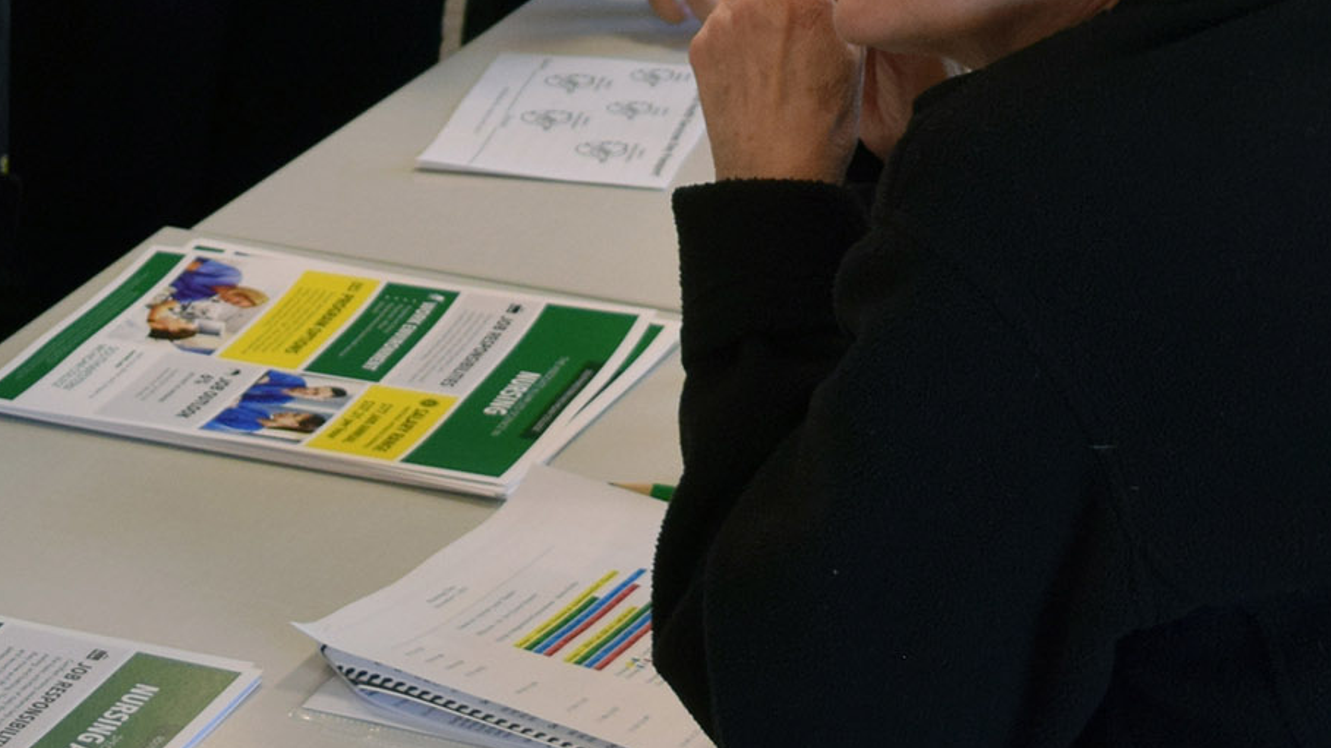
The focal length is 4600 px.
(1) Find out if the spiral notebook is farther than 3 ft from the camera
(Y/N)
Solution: Y
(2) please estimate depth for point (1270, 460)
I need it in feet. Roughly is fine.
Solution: 5 ft
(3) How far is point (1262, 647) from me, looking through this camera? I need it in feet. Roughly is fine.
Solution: 5 ft
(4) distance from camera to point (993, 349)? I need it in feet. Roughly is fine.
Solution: 5 ft
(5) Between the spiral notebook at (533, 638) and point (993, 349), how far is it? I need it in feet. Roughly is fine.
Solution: 1 ft
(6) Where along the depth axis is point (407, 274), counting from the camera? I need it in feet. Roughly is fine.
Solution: 7 ft
